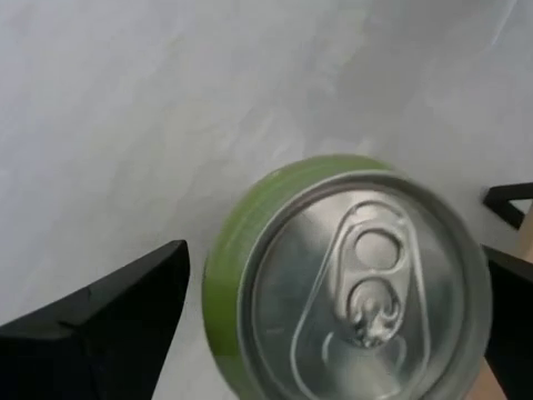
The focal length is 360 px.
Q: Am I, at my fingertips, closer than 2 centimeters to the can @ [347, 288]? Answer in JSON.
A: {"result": false}
